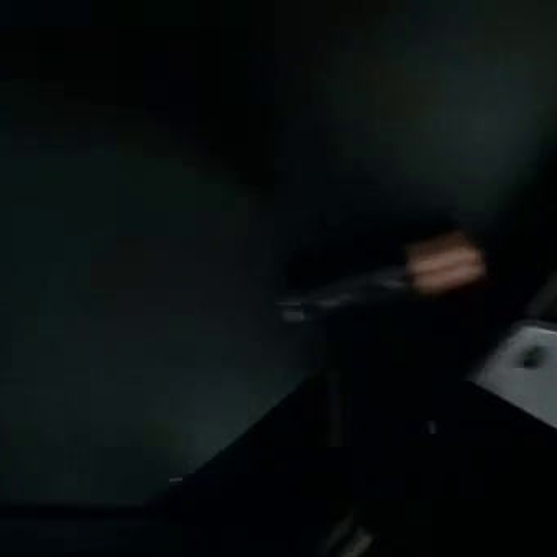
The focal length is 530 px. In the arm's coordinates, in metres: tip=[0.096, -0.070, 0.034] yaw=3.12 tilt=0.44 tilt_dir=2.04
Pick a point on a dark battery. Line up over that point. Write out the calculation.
Dark battery: pixel (375, 283)
Spot straight below the gripper: (336, 259)
Offset right in the image ≈ 0.009 m
Offset up in the image ≈ -0.006 m
Image right, in the arm's axes = (cos(yaw), sin(yaw)) = (cos(3.12), sin(3.12)) = (-1.000, 0.022)
Image up, in the arm's axes = (-sin(yaw), cos(yaw)) = (-0.022, -1.000)
Move = offset right × image right + offset up × image up = 0.009 × (-1.000, 0.022) + (-0.006) × (-0.022, -1.000) = (-0.009, 0.006) m
New position = tip + move = (0.096, -0.070) + (-0.009, 0.006) = (0.087, -0.064) m
Length of the move = √((-0.009)² + 0.006²) = 0.011 m
Lined up before moving (within 0.02 m)? 0.011 < 0.02, so yes
